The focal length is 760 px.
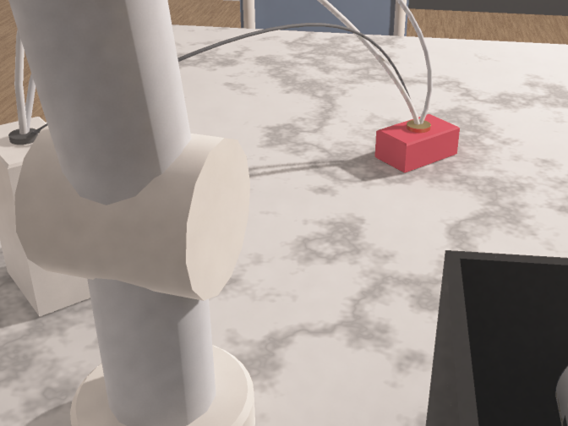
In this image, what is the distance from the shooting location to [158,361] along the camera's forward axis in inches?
17.95

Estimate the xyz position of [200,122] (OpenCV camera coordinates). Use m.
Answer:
(-0.109, -0.119, 1.002)

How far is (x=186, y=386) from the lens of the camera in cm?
47.4

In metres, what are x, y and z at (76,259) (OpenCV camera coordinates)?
(-0.113, 0.025, 0.418)

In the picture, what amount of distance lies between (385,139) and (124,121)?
547mm

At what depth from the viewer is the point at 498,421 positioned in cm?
46.1

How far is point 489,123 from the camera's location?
99.0 centimetres

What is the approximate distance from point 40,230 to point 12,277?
0.997 feet

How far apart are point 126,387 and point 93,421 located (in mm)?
44

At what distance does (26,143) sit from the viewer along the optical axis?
607mm

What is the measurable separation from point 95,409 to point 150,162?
0.200 m

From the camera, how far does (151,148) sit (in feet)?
1.256

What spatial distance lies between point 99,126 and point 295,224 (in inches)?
16.56

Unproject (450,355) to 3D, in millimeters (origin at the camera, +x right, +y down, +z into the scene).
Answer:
(78, 67, 356)

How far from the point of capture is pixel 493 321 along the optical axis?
0.425m

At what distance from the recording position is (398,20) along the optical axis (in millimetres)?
1900

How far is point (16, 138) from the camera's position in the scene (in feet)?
1.988

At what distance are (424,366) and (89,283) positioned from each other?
271 millimetres
